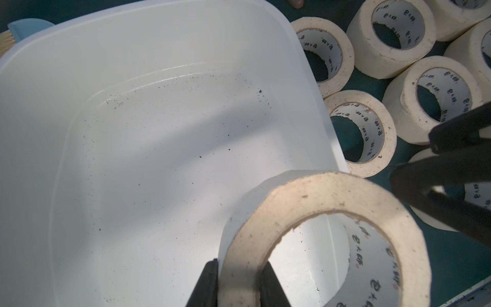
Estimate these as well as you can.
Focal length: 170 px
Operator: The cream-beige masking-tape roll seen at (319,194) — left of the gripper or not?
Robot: no
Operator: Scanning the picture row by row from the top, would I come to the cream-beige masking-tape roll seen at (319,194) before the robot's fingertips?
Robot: yes
